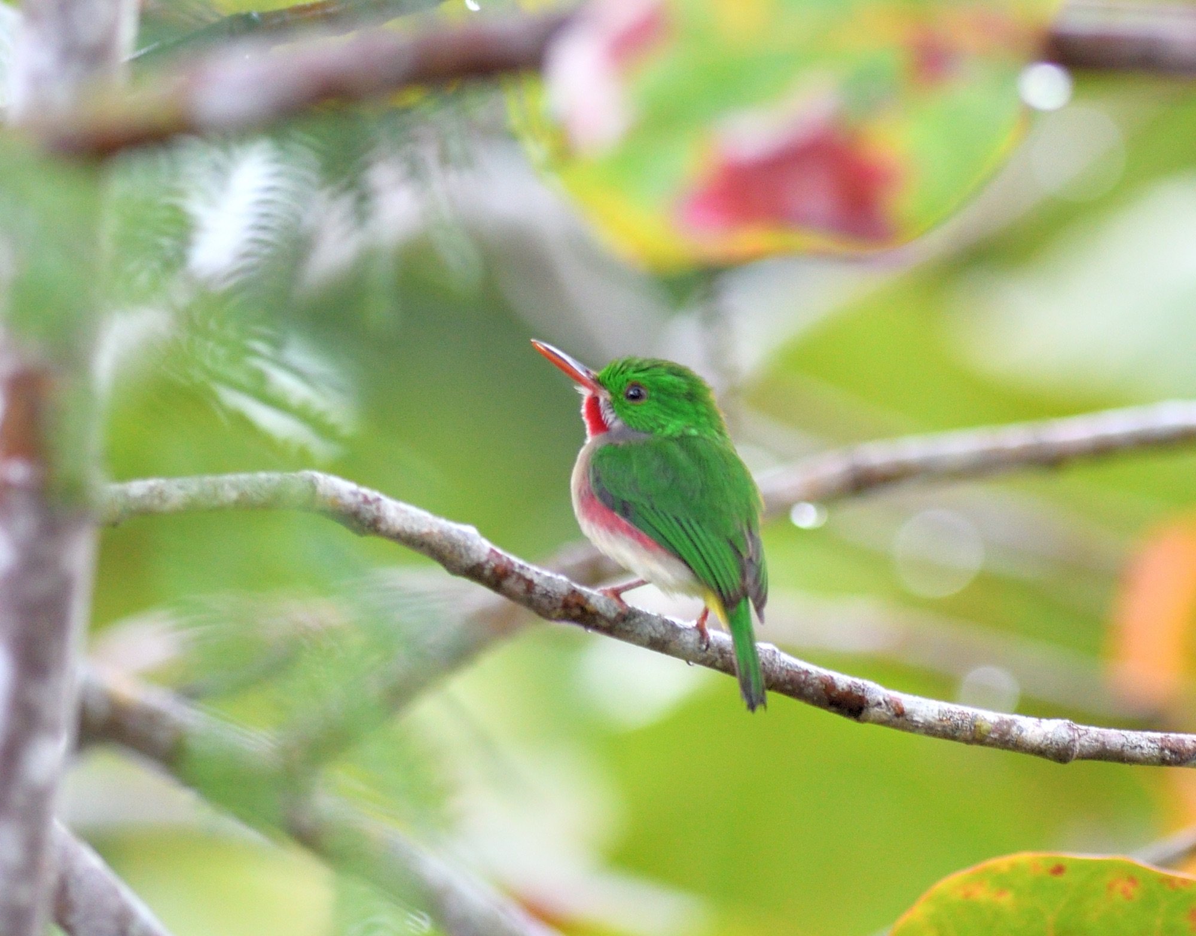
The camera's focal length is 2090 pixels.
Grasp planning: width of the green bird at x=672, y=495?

It's about 3.9cm across.

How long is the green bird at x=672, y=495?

About 9.8cm.

